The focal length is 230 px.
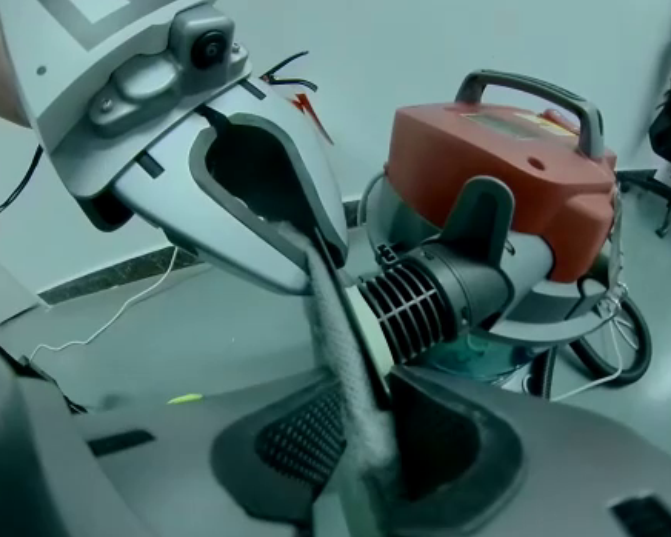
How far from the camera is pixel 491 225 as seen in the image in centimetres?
9.8

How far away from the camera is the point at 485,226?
10.2cm

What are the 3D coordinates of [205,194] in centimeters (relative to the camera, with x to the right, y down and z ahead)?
(-5.6, -3.0, 9.1)

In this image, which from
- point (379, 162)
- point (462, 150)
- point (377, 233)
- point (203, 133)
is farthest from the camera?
point (379, 162)

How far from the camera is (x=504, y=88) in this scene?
41.7 centimetres

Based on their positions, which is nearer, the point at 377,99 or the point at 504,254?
the point at 504,254

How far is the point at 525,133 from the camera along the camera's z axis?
0.12 meters

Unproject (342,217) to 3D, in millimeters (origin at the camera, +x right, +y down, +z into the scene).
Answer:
(3, -28, 125)

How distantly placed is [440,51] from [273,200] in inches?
22.05

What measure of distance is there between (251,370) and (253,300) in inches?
7.18

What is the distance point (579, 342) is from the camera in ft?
1.08

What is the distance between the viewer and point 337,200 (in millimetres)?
125

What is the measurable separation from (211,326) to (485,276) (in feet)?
2.07

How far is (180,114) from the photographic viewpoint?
0.279 feet

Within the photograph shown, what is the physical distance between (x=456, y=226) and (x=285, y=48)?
50.6cm

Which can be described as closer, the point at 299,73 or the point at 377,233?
the point at 377,233

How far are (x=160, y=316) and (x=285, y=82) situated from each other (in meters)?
0.69

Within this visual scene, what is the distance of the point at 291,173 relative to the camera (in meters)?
0.12

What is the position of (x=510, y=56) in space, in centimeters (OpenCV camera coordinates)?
(42.6, -54.5, 34.6)

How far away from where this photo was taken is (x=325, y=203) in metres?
0.12

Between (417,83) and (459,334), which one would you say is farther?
(417,83)

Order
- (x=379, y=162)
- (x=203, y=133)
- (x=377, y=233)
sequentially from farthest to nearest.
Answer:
1. (x=379, y=162)
2. (x=377, y=233)
3. (x=203, y=133)

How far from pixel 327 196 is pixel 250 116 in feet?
0.19
